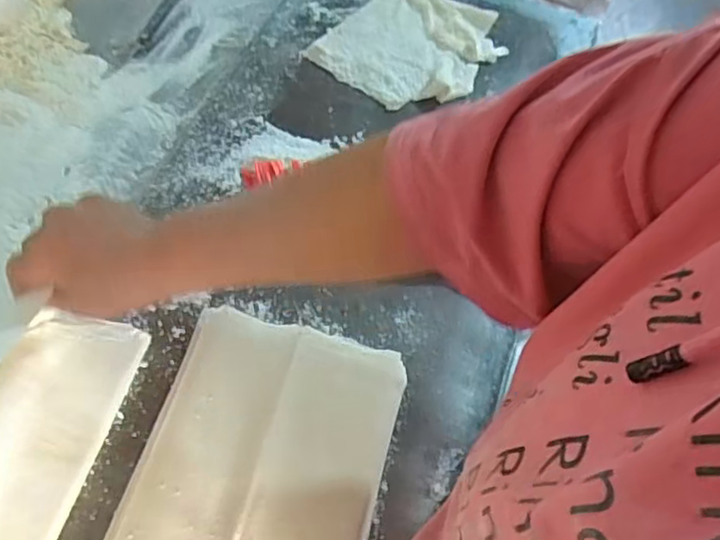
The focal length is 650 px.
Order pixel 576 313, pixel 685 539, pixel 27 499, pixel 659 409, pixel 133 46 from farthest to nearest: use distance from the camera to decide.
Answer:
pixel 133 46 > pixel 27 499 > pixel 576 313 > pixel 659 409 > pixel 685 539

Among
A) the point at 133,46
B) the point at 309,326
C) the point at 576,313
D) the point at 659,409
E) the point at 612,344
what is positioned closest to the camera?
the point at 659,409

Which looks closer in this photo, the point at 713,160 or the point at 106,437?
the point at 713,160

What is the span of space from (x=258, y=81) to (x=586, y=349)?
1.734 ft

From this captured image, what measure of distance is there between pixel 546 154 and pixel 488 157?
0.106 ft

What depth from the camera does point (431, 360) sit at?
0.529 meters

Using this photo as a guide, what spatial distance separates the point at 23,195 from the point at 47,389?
0.227m

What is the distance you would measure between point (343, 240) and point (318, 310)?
0.561 feet

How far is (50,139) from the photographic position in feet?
2.084

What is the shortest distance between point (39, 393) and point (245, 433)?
0.499 ft

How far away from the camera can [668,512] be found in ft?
0.590

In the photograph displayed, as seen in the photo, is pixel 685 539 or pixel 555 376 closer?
pixel 685 539

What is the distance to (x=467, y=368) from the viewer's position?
0.531 m

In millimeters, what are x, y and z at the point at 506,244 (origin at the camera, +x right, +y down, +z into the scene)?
(71, -11, 326)

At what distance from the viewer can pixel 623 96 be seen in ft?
0.901

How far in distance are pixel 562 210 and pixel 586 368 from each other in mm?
83

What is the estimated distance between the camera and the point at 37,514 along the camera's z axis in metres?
0.410

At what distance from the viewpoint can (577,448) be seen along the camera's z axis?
0.758 feet

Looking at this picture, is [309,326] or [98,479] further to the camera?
[309,326]

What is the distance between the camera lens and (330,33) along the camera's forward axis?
2.432 ft

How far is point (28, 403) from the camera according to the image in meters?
0.440

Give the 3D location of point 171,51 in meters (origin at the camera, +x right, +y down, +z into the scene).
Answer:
(-0.214, -0.242, 0.736)

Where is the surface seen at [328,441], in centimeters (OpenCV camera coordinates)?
(-2.4, 12.6, 46.1)
